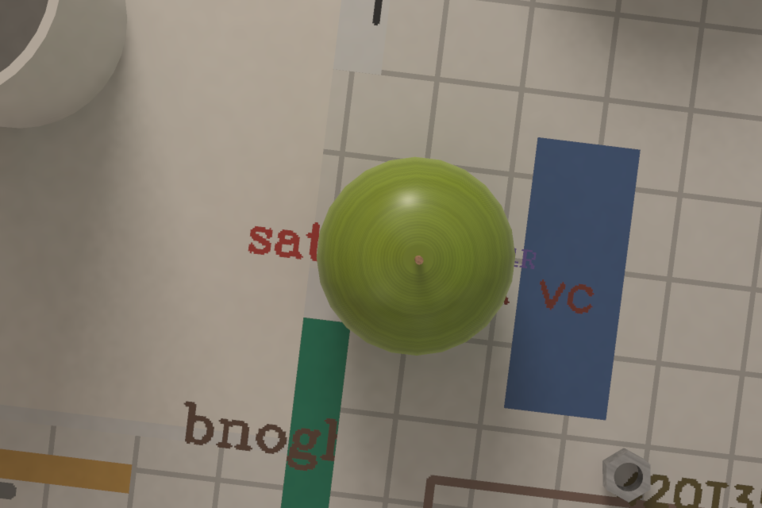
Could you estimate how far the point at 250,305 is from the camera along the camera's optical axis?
1.548 ft

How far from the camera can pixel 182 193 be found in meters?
0.470

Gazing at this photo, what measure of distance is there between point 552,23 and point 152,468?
221mm

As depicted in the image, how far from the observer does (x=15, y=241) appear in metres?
0.471

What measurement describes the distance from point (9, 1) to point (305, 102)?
0.371 feet

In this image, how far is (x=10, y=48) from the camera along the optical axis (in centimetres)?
46.5

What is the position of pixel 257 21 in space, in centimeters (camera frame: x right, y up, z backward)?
(-4.5, 8.6, -46.8)

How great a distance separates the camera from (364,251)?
16.23 inches

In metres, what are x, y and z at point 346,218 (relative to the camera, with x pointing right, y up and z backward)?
(-0.011, 0.012, -0.419)

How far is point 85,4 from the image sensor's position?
404 mm

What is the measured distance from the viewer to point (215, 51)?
469 millimetres

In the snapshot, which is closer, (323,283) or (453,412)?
(323,283)

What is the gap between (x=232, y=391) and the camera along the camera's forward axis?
47.3 centimetres

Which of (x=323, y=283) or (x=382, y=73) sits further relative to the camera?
(x=382, y=73)

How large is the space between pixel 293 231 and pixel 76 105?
90mm

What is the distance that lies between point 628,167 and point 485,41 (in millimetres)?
70

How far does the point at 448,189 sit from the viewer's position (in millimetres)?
417

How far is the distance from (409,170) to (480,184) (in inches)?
1.03

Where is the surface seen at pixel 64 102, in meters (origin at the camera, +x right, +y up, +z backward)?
(-0.110, 0.053, -0.445)

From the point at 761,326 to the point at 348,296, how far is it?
161 mm

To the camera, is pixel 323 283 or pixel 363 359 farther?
pixel 363 359
